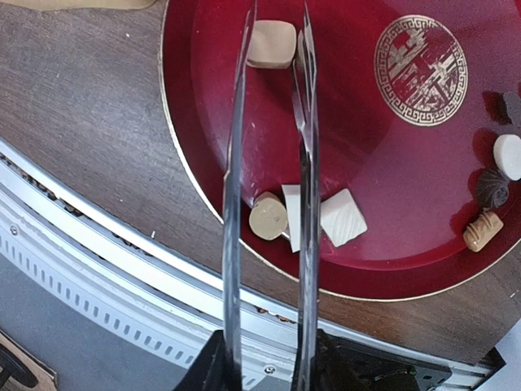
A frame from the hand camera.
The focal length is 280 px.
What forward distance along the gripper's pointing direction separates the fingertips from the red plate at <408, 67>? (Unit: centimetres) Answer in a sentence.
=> Moving straight along its axis, the tool tip reaches the level of the red plate at <408, 67> after 9.4 cm.
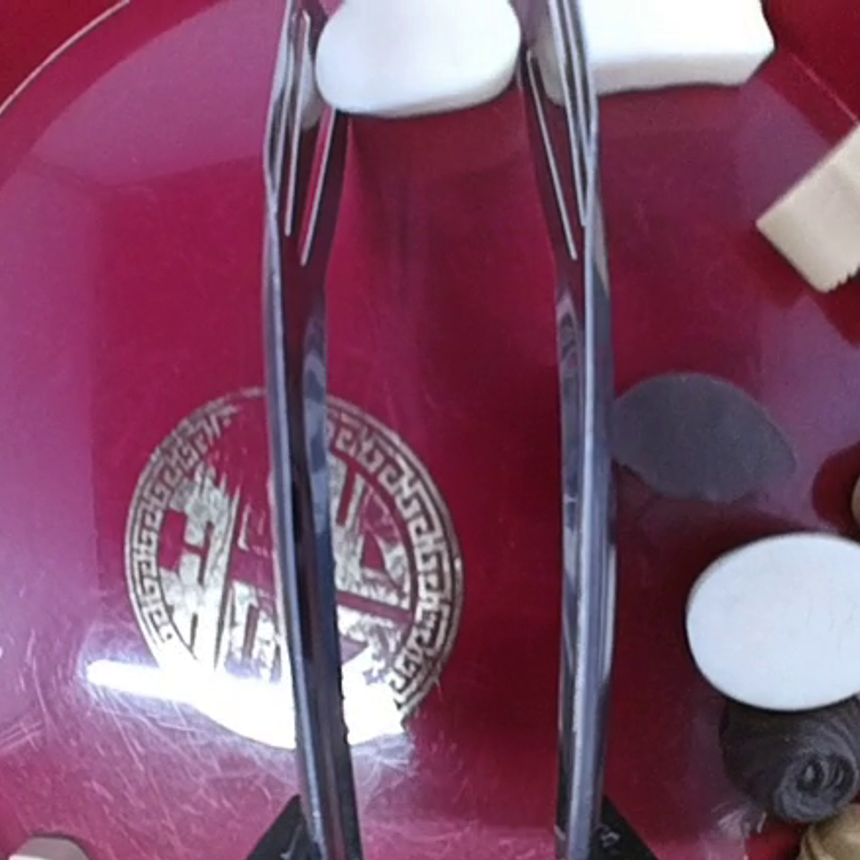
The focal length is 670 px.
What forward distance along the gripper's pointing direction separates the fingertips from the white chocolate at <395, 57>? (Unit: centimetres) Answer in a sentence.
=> Moving straight along its axis, the tool tip reaches the level of the white chocolate at <395, 57> after 4.9 cm.
